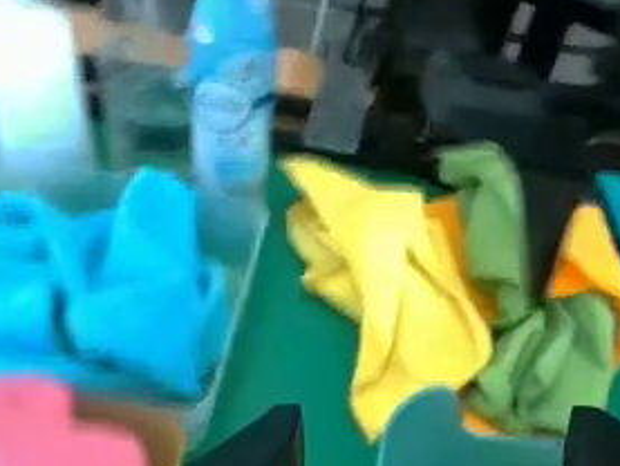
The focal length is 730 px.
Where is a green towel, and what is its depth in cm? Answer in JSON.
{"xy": [551, 370], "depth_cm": 50.1}
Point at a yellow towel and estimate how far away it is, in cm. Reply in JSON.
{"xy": [368, 240], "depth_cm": 53.9}
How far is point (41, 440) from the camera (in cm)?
33.5
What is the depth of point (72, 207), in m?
0.562
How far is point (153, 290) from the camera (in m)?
0.418
